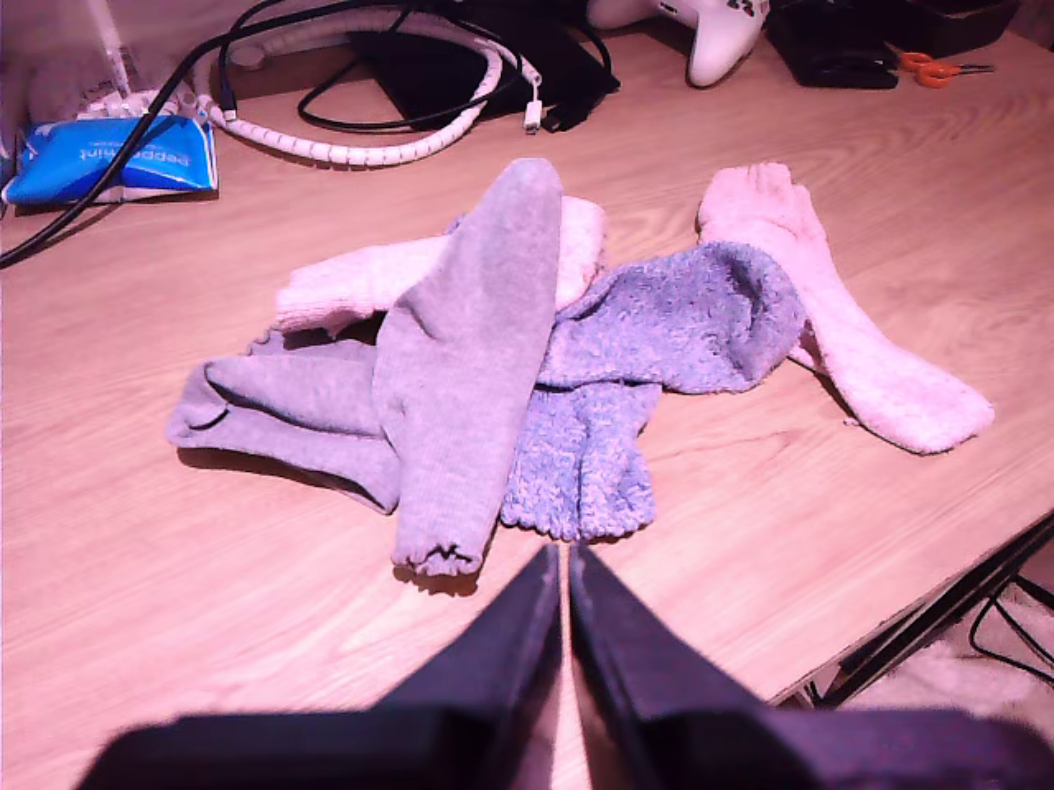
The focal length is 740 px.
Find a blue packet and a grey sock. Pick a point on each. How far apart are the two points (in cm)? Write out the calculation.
Blue packet: at (68, 155), depth ≈ 45.0 cm
Grey sock: at (463, 338), depth ≈ 35.3 cm
Difference across the image ≈ 27.4 cm
Depth difference = 45.0 - 35.3 = 9.7 cm
Distance = √(difference across the image² + depth difference²) = √(27.4² + 9.7²) = 29.1 cm
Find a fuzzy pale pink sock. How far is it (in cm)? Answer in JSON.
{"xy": [901, 395], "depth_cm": 38.1}
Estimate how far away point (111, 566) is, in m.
0.31
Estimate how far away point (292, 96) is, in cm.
55.2
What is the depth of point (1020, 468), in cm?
36.8
